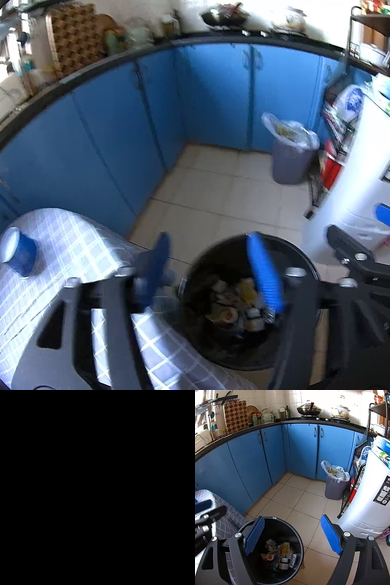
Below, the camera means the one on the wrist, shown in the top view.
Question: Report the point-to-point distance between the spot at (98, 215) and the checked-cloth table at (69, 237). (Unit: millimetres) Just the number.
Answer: 477

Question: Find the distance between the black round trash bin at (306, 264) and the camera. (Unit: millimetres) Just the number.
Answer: 235

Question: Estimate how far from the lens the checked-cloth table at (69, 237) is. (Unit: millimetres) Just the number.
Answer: 242

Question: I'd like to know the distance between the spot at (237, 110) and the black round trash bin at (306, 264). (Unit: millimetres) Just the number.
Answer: 988

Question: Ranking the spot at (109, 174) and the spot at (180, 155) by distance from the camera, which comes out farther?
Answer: spot at (180, 155)

